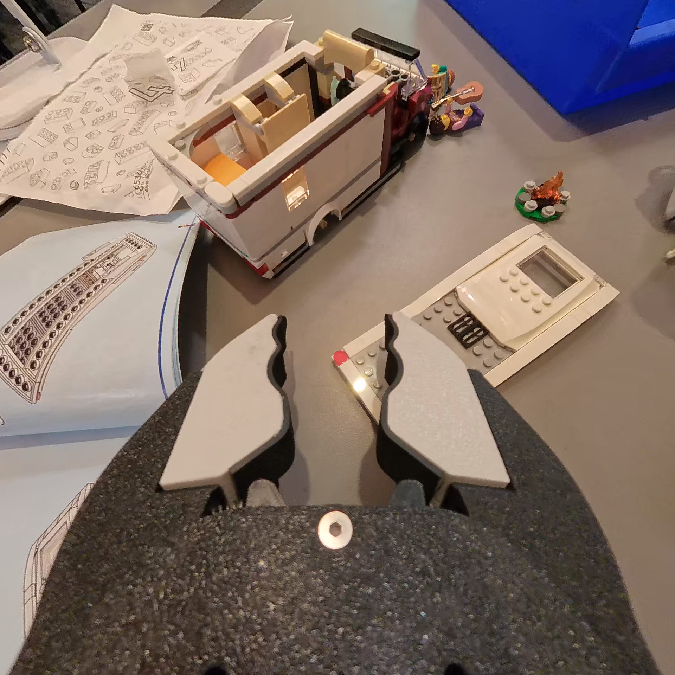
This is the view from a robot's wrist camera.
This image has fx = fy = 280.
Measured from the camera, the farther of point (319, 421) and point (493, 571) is point (319, 421).
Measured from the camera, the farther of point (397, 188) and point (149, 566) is point (397, 188).
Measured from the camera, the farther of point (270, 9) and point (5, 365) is point (270, 9).
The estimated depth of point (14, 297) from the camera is 146 mm.
